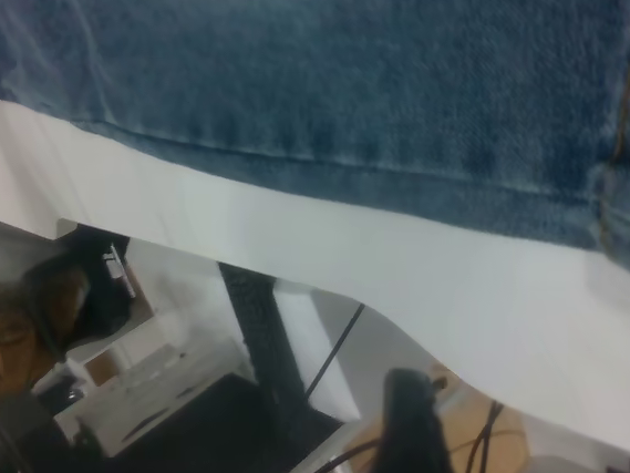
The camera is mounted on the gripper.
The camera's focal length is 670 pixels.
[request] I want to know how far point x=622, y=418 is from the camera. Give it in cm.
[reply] 17.3 centimetres
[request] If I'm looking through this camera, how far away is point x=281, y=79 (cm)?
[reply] 21.4 centimetres
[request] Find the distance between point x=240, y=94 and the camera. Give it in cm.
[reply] 23.6 centimetres
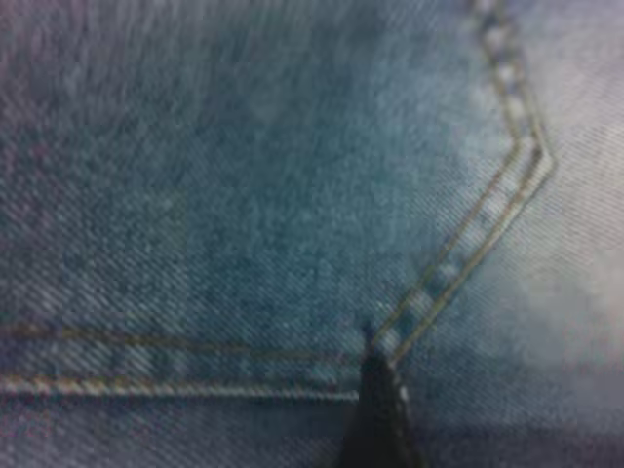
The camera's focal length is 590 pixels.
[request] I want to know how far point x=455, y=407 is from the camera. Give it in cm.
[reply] 10.5 centimetres
